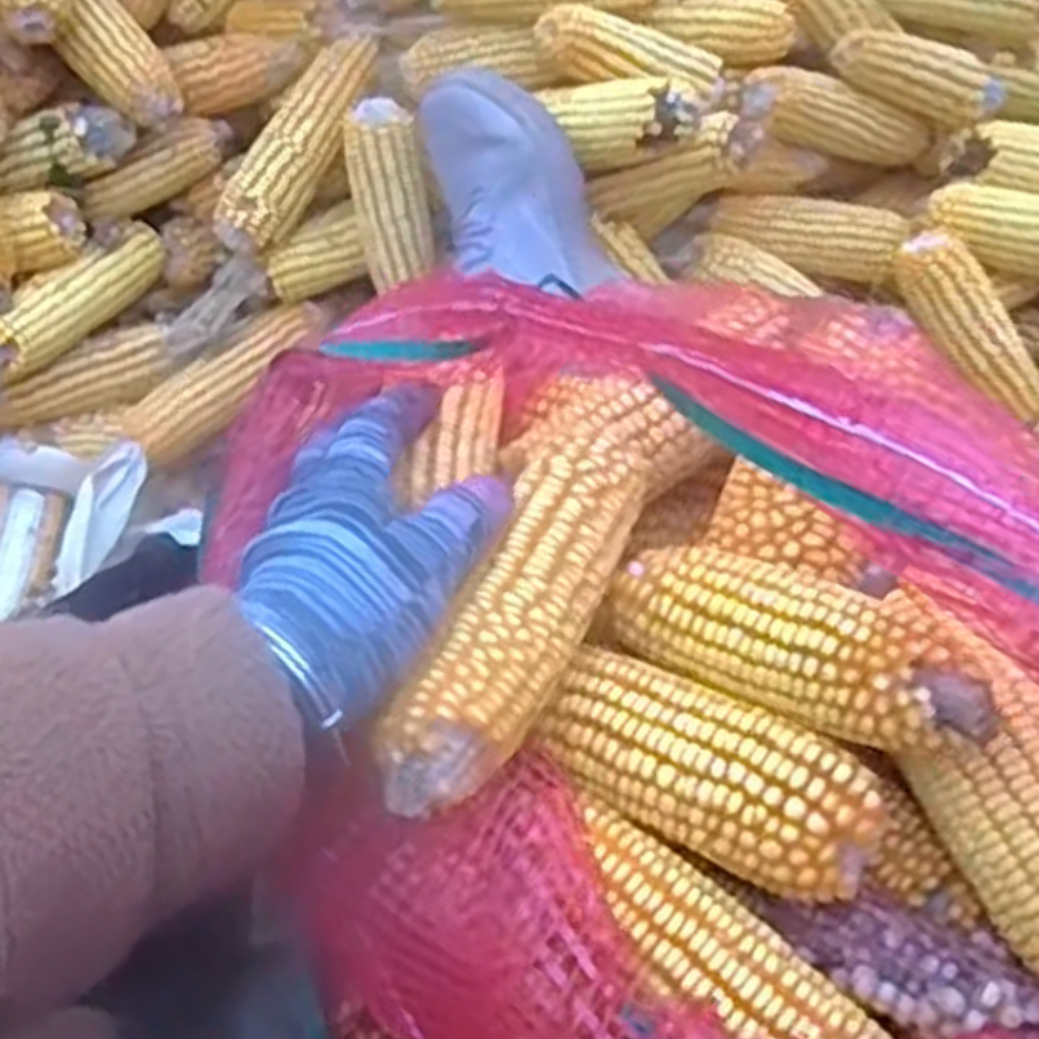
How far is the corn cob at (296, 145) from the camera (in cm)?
87.4
